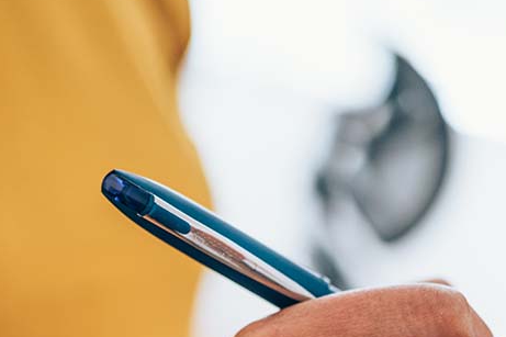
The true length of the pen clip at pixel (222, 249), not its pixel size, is 0.04 meters.
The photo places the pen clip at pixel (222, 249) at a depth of 0.30 meters.
